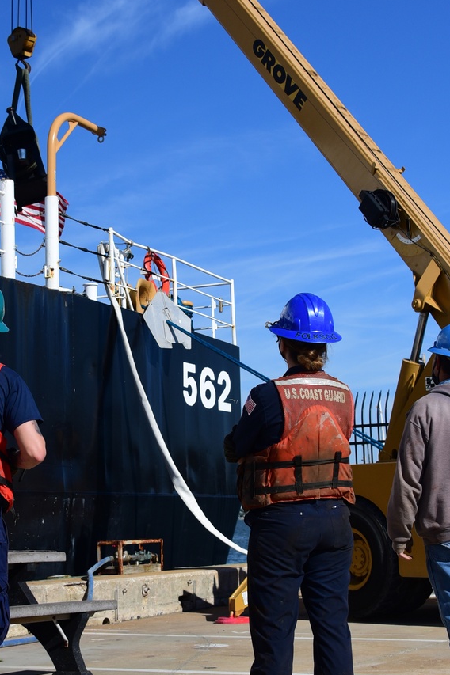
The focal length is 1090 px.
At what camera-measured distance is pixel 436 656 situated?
25.2ft

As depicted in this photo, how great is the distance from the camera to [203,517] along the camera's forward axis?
461 inches

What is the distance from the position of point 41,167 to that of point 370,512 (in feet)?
17.2

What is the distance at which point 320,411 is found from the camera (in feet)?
13.3

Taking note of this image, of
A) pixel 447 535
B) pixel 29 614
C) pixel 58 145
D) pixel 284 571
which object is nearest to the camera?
pixel 284 571

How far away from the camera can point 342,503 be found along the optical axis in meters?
4.07

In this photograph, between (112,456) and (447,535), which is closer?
(447,535)

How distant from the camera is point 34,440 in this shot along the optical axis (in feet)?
12.1

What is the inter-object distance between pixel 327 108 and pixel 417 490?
7.37 metres

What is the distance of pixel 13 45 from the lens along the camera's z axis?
12482 mm

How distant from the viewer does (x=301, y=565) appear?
3.95m

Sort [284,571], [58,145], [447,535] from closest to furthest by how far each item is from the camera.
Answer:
[284,571] → [447,535] → [58,145]

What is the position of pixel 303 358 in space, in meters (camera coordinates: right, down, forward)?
(0.30, 0.08, 4.18)

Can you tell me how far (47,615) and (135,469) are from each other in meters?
6.33

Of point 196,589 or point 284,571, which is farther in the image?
point 196,589

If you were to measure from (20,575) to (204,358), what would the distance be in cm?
818

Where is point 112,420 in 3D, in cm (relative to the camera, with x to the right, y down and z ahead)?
(-126, 92, 1209)

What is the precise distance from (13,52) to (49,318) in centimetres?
342

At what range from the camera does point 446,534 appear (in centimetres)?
473

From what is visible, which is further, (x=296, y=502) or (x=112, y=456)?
(x=112, y=456)

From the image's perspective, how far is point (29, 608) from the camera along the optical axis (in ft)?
19.5

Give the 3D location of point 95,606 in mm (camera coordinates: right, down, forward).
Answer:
(-774, 1603, 6517)

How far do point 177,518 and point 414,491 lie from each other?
857cm
